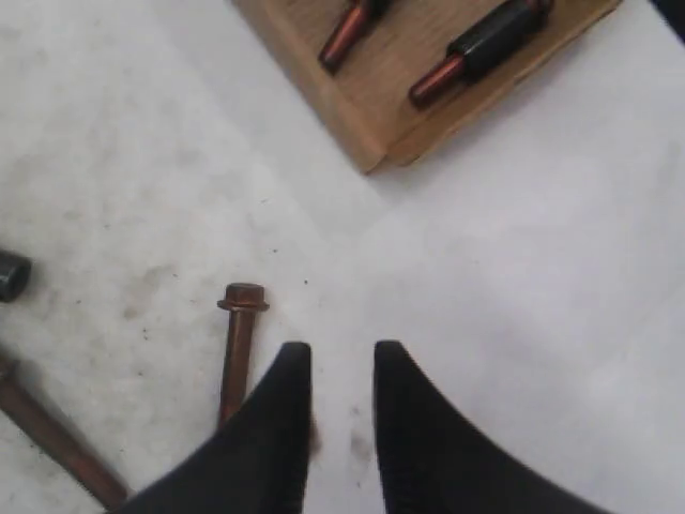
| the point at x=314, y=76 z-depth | 181 mm |
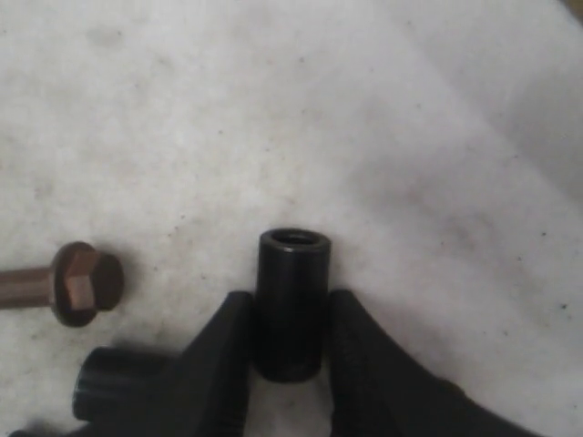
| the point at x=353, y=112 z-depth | 110 mm |
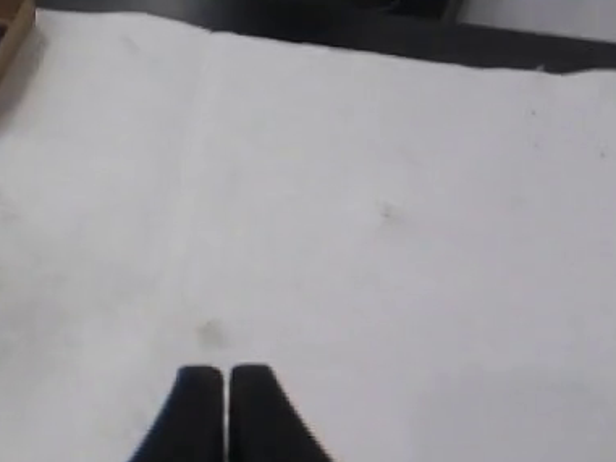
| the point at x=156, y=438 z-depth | 92 mm |
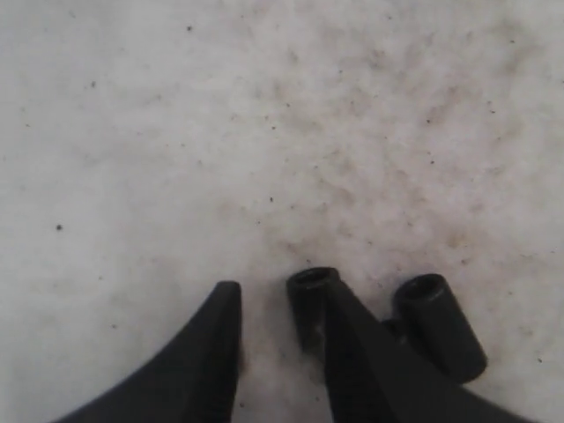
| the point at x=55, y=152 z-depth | 134 mm |
